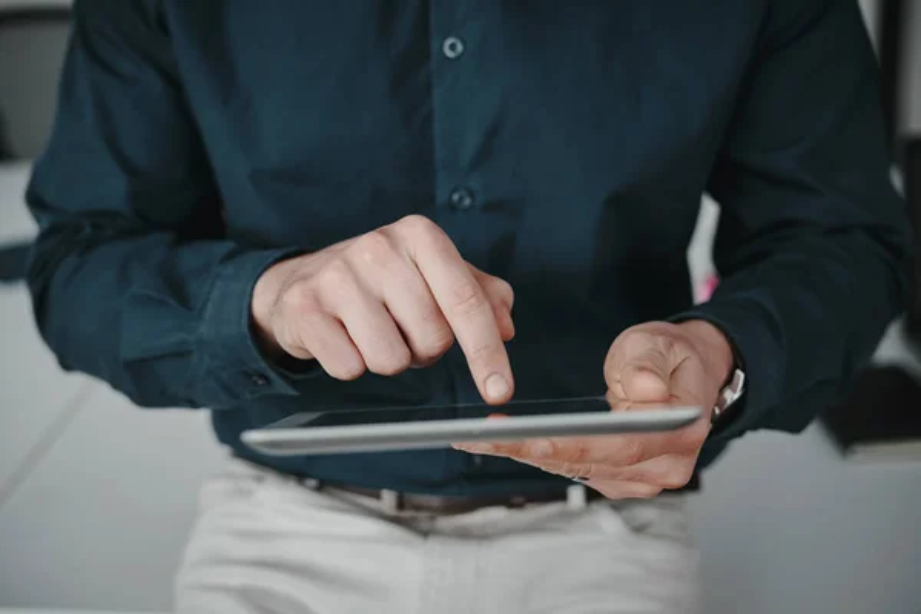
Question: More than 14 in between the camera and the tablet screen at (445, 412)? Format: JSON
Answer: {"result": true}

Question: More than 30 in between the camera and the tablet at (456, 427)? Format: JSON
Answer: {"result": false}

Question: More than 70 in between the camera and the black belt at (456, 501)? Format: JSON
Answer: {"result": false}

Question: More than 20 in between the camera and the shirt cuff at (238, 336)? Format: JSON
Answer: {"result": true}

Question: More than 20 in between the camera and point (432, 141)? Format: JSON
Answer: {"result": true}

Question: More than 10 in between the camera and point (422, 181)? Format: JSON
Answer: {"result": true}

